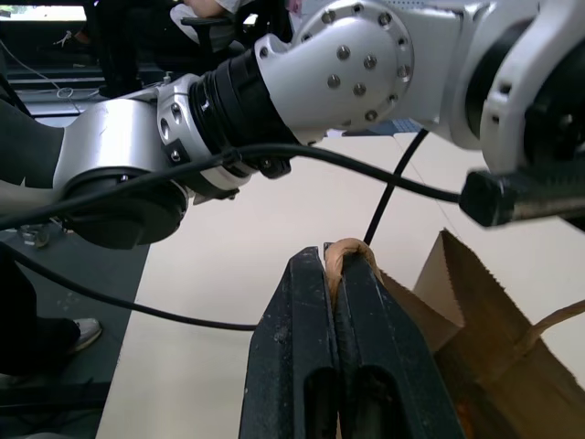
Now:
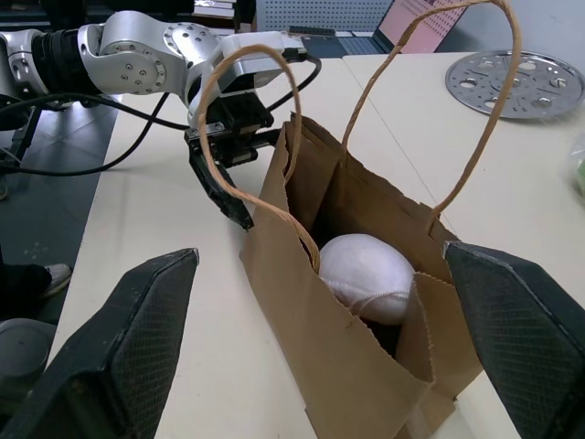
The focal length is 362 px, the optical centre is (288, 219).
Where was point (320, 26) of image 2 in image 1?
hidden
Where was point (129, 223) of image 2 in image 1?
[175, 340]
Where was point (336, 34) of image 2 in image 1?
hidden
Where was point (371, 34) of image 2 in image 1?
hidden
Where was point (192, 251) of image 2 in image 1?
on the gripper
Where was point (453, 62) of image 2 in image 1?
hidden
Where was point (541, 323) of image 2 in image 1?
on the gripper
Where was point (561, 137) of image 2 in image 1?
out of view
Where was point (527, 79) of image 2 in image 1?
out of view
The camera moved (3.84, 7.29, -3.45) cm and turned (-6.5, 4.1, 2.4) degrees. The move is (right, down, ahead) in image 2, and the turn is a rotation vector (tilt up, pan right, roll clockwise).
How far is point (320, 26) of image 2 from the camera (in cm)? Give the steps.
Match in image 1: hidden, so can't triangulate
Depth: about 107.1 cm
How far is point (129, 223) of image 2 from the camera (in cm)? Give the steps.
Match in image 1: (175, 340)
Lens distortion: small
Without the rotation = (175, 340) rotated by (6.5, -4.1, -2.4) degrees = (154, 303)
Parallax in y = 303 - 223 = 80 px
Pixels from centre = 303 - 219 = 84 px
Depth = (focal length * move down - pixels from centre * move ahead) / parallax = (362 * 7.29 - 84 * (-3.45)) / 80 = (2638.98 - (-289.8)) / 80 = 2928.78 / 80 = 36.6 cm
